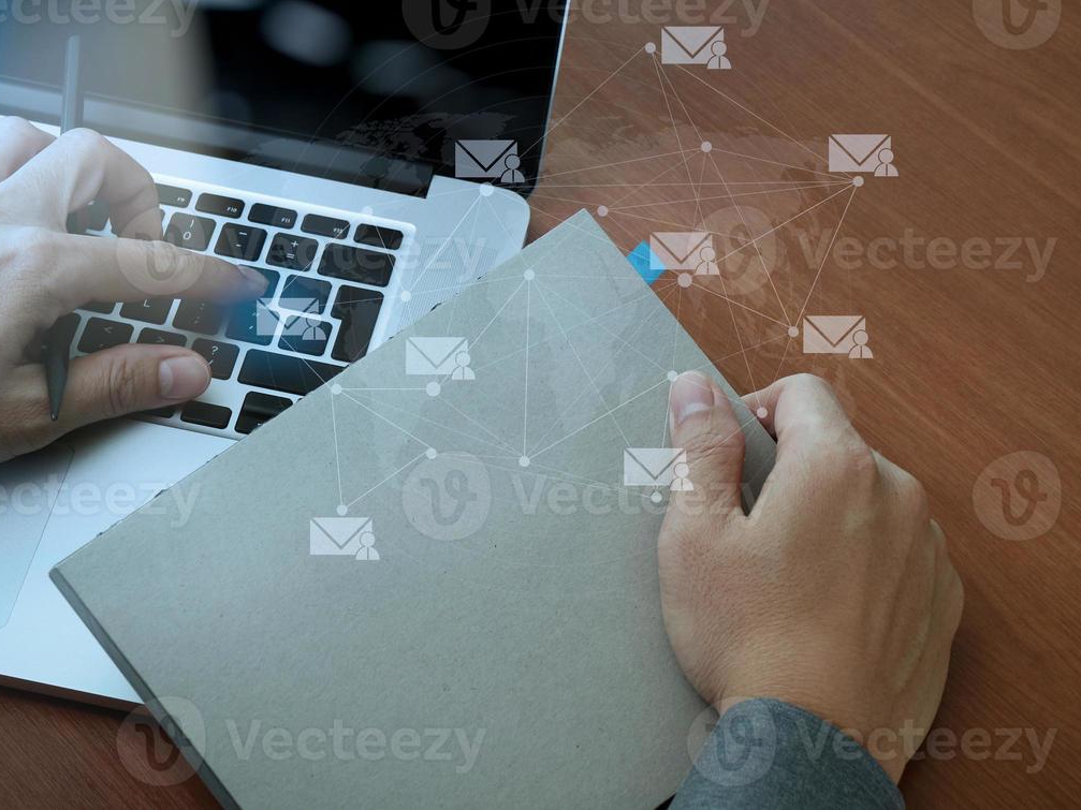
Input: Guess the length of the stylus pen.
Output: 13.0 centimeters, roughly.
